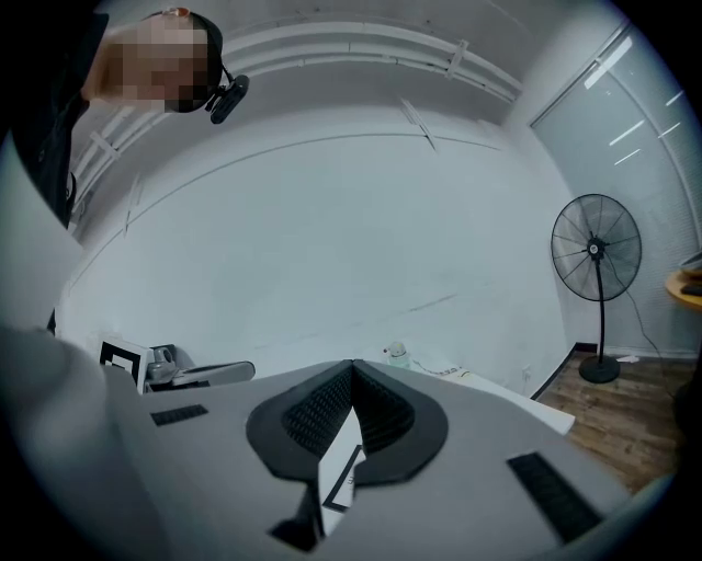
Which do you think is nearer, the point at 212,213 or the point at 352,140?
the point at 212,213

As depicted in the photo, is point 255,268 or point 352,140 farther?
point 352,140

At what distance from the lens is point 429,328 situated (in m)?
0.736

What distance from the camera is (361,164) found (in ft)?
2.747

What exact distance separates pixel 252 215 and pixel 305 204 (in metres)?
0.281

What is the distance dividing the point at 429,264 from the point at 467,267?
0.815ft

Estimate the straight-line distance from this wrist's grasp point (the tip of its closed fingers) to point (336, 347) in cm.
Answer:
64.3

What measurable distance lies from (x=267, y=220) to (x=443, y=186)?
1035 mm

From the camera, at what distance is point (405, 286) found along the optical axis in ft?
2.488

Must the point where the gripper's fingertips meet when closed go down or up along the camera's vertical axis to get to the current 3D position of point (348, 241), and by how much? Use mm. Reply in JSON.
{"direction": "up", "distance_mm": 233}

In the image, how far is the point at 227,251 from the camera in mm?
714

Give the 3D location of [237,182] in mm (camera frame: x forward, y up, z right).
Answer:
(766, 564, -660)

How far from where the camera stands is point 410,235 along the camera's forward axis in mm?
799

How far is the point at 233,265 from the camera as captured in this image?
2.324 feet

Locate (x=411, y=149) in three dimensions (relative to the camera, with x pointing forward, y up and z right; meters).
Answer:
(0.892, 0.860, 0.398)

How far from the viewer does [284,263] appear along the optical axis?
73.1 centimetres

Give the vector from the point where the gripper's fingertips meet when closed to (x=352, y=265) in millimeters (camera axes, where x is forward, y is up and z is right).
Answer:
(647, 117, 12)

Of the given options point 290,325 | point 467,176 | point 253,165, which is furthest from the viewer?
point 467,176

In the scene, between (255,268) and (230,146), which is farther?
(230,146)

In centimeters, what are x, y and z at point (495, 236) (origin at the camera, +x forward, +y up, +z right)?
(85.1, 28.0, 92.4)

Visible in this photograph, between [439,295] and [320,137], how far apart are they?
1162 millimetres

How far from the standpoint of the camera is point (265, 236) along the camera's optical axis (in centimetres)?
74.0

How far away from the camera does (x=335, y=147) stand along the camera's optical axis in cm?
84.4

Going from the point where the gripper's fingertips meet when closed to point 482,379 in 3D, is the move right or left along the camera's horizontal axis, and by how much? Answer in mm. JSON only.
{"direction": "right", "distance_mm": 512}

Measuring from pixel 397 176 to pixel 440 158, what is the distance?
1.392ft

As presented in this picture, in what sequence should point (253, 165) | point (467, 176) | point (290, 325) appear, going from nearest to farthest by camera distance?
point (290, 325) → point (253, 165) → point (467, 176)

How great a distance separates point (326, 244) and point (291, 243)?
0.549 ft
